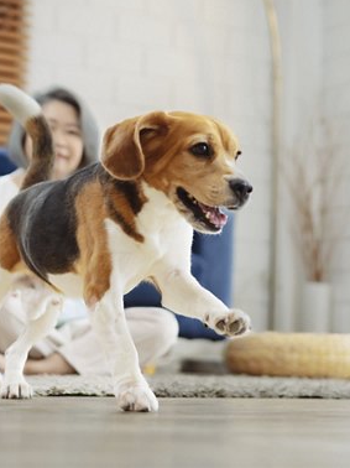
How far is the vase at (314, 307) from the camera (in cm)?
423.4
